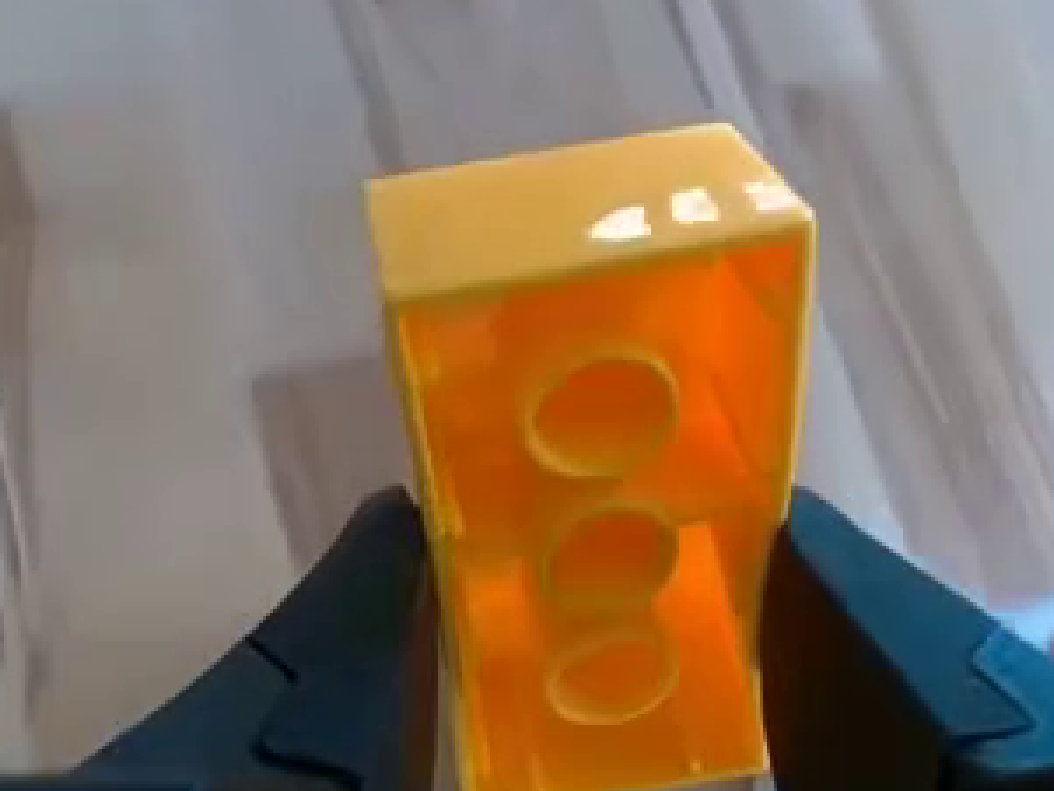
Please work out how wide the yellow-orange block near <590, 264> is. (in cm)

Probably around 3.0 cm.

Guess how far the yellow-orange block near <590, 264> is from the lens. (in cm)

Around 8.3 cm.

